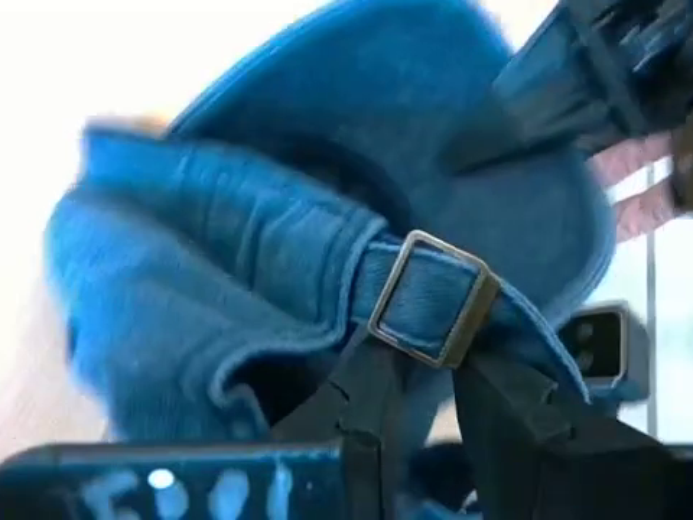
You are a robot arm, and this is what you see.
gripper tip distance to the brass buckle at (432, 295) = 0.6 inches
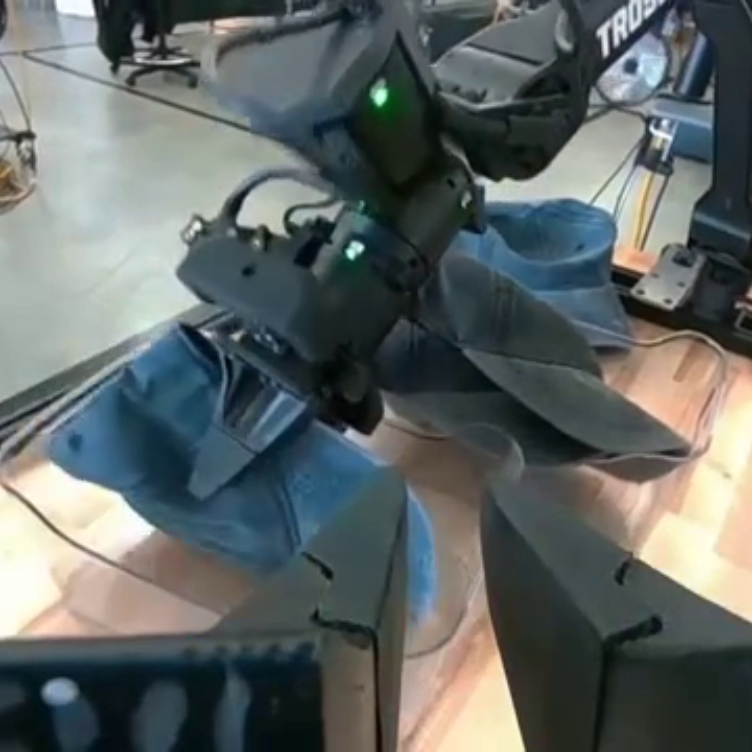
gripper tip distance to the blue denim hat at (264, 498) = 9.2 inches
